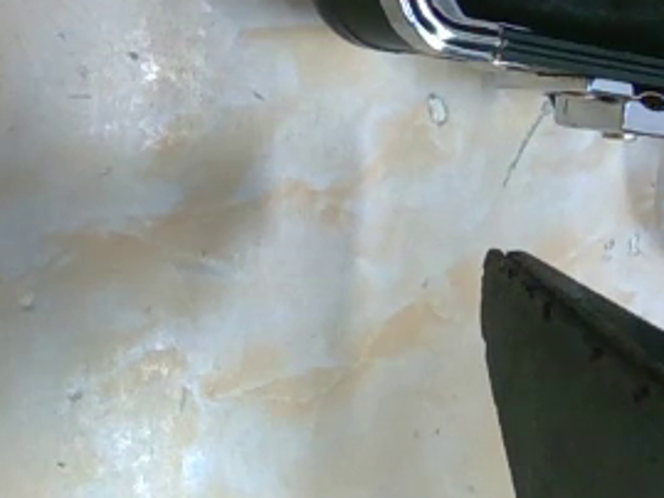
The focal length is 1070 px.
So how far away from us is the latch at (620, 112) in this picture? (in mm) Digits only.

171

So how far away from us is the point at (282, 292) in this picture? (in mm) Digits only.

186

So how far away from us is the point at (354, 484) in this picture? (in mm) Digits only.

202

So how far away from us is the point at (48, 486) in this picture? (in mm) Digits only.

170

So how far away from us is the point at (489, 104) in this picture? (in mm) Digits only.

201

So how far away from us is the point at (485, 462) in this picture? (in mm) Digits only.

219

